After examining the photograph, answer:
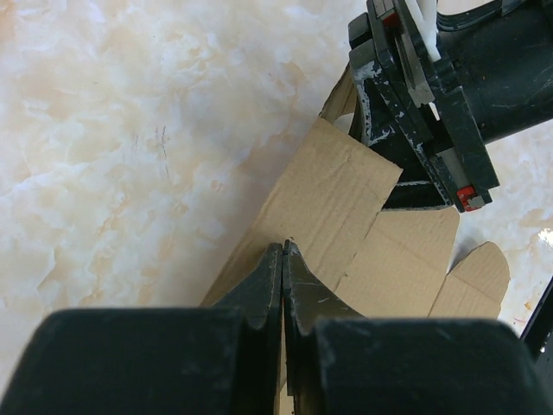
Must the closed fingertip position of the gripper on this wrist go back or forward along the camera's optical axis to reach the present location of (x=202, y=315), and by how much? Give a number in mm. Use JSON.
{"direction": "back", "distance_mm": 115}

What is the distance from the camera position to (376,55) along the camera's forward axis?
0.431 feet

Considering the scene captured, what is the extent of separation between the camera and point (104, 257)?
219 millimetres

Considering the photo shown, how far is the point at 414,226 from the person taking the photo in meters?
0.263

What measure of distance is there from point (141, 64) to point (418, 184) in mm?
205

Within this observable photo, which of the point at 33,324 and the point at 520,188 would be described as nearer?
the point at 33,324

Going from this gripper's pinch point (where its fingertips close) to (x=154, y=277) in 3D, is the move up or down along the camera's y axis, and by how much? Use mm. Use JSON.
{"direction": "down", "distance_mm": 27}

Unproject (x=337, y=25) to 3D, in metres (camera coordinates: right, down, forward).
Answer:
(0.046, -0.150, 0.276)

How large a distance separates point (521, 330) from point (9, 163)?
15.65 inches

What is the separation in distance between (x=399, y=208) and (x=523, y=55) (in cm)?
9.9

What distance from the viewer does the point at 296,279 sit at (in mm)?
99

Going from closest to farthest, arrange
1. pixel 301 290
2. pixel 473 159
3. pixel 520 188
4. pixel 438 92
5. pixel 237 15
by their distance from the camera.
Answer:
1. pixel 301 290
2. pixel 438 92
3. pixel 473 159
4. pixel 237 15
5. pixel 520 188

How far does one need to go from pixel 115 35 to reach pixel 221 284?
203 millimetres

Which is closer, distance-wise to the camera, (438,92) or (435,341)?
(435,341)

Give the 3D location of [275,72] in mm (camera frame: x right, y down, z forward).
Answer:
(-4, -105, 260)

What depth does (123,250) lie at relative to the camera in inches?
8.75

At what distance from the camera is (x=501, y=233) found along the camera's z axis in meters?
0.281

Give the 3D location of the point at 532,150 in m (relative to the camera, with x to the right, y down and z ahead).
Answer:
(0.225, -0.051, 0.298)

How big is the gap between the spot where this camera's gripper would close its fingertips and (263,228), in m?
0.014

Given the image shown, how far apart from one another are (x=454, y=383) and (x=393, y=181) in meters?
0.143

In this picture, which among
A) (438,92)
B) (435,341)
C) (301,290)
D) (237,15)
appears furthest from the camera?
(237,15)

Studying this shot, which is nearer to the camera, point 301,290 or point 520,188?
point 301,290

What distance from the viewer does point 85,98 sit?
0.229 m

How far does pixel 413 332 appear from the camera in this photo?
0.033 meters

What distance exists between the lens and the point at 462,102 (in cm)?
12.5

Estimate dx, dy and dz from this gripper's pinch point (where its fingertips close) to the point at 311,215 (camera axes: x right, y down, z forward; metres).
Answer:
(0.013, -0.016, 0.007)
